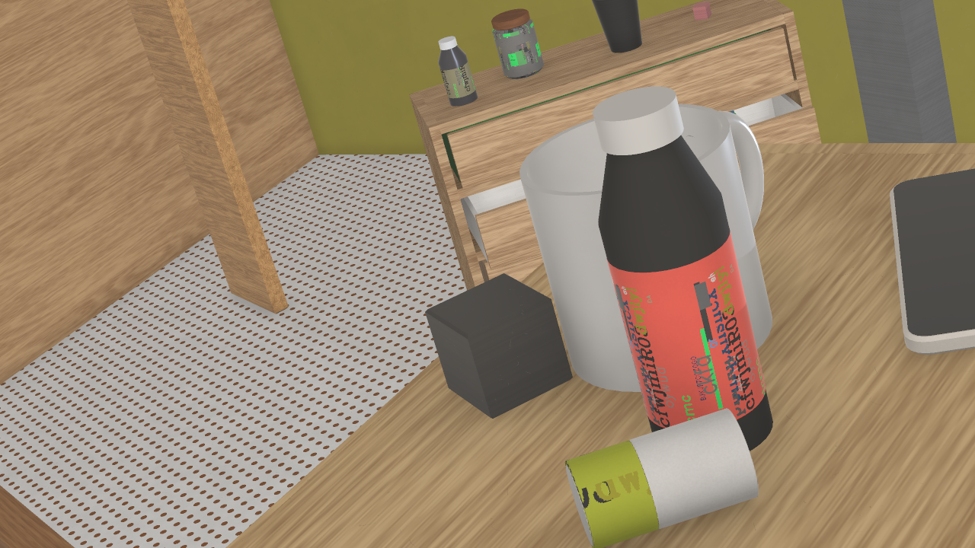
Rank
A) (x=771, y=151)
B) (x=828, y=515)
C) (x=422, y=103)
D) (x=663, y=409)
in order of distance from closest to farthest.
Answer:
1. (x=828, y=515)
2. (x=663, y=409)
3. (x=771, y=151)
4. (x=422, y=103)

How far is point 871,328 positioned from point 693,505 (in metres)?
0.15

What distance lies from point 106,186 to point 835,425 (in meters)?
3.90

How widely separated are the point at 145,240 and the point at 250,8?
0.71 m

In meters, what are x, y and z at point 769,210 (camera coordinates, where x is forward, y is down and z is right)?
(0.866, -0.030, 0.134)

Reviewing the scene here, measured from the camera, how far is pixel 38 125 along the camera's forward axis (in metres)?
4.26

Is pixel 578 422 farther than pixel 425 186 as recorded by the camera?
No

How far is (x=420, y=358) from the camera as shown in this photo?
374.9 cm

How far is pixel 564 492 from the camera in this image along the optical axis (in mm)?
687

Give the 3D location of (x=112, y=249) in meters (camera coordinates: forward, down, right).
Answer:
(4.454, -0.060, -0.913)

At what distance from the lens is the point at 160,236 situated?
15.031ft

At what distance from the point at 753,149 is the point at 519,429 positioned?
0.17m

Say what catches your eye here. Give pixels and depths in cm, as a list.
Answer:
- battery [662,478]: 63.0 cm

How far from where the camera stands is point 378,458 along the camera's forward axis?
0.75 m

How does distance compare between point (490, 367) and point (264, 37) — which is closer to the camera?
point (490, 367)

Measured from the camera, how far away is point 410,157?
15.889ft

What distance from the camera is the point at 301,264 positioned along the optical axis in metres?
4.37

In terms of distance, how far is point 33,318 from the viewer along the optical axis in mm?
4263
